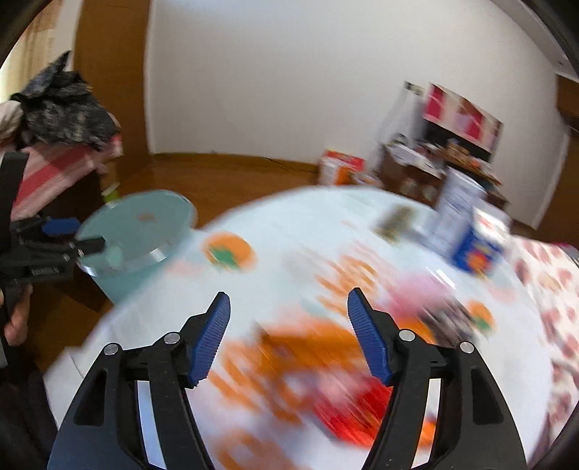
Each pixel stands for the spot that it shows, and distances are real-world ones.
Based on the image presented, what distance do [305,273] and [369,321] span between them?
0.167 metres

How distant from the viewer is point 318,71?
1.481 metres

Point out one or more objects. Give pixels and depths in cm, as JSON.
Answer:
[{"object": "pink wrapper", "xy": [420, 293], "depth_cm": 24.1}, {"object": "dark packet", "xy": [394, 221], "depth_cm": 34.2}]

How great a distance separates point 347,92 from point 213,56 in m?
1.238

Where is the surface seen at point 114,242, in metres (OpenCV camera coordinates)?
(-0.347, 0.011, 0.354)

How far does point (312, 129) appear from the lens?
1828 millimetres

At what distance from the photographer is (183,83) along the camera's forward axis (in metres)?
1.577

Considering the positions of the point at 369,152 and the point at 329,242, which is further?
the point at 369,152

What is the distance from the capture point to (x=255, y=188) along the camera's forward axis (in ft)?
5.552

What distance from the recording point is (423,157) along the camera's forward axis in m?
1.427

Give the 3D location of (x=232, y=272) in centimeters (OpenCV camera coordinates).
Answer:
(-5.7, 3.8, 23.2)

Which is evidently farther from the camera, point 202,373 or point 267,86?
point 267,86

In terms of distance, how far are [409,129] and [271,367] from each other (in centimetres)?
219.7

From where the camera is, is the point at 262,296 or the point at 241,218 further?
the point at 241,218

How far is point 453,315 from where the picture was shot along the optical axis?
184mm

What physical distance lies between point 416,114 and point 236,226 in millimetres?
2103

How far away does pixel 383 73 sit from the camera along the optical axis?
4.564 ft

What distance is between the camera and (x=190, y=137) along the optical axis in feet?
6.430
